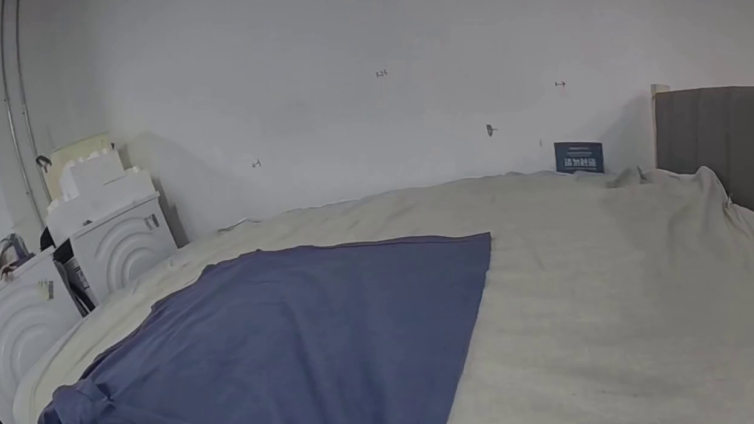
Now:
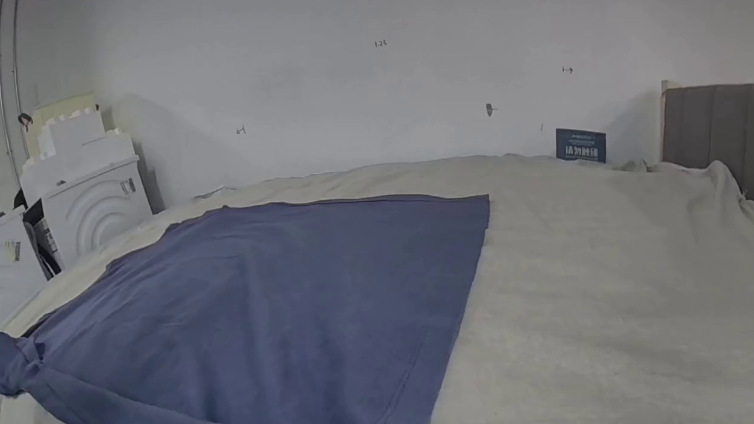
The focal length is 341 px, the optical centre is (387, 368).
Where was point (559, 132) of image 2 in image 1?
[557, 146]
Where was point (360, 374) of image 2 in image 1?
[396, 405]
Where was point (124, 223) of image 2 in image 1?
[152, 258]
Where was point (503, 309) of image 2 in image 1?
[498, 347]
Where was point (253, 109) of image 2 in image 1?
[266, 144]
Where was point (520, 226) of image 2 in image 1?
[516, 264]
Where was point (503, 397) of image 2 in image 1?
[494, 416]
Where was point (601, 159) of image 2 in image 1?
[599, 170]
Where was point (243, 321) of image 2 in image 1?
[301, 366]
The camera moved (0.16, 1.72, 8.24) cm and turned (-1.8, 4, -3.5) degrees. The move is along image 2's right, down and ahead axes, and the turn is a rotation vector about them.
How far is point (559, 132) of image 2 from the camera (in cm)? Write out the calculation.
In image 1: (557, 146)
Lens distortion: too large to triangulate
Depth by eye ≈ 85.6 cm
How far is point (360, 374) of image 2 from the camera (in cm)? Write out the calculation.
In image 1: (396, 405)
Lens distortion: small
Without the rotation = (396, 405) rotated by (1.8, -4, 3.5) degrees = (370, 394)
Shift in y = 394 - 374 = 20 px
Pixels from centre = 394 - 368 = 26 px
Depth = (focal length × move down - pixels from centre × move ahead) / shift = (341 × 1.72 - 26 × 8.24) / 20 = (586.52 - 214.24) / 20 = 372.28 / 20 = 18.6 cm
